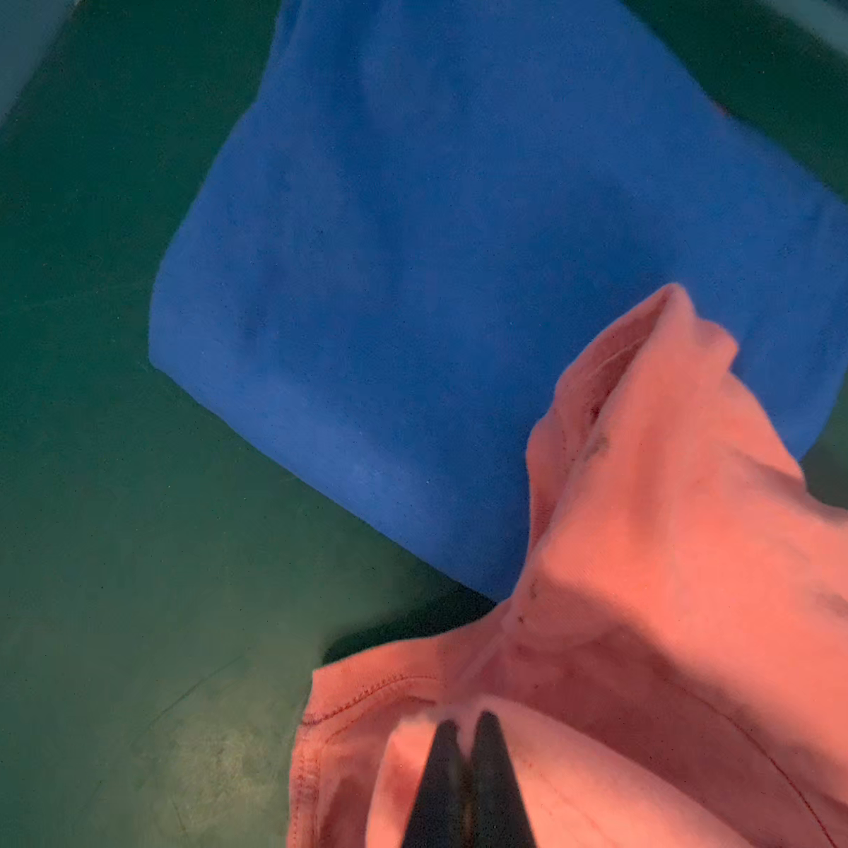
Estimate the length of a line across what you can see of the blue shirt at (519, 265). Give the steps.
Real size ≈ 20.7 cm
Edge pixels: (354, 513), (666, 47)
Size in pixels = √((666 − 354)² + (513 − 47)²) = 561 px
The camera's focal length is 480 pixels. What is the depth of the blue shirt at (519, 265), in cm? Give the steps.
Distance = focal length × real size / size in pixels = 480 × 20.7 / 561 = 17.7 cm
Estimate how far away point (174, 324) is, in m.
0.179
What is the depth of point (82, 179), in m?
0.219
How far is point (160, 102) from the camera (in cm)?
22.1
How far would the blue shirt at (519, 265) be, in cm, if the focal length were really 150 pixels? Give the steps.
Distance = focal length × real size / size in pixels = 150 × 20.7 / 561 = 5.5 cm
